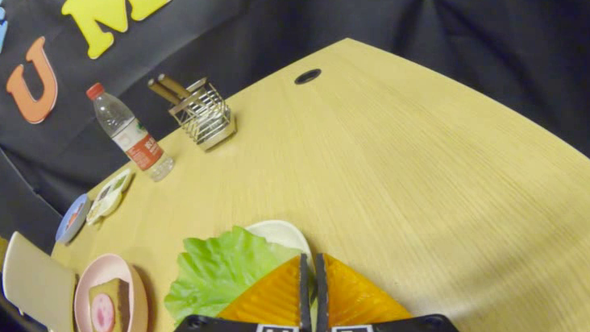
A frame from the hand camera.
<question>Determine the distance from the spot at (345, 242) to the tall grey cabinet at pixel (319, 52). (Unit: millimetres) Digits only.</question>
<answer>No tall grey cabinet in this image</answer>
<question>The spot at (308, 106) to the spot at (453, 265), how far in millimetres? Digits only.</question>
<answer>324</answer>
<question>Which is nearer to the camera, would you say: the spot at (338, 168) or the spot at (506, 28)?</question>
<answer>spot at (338, 168)</answer>
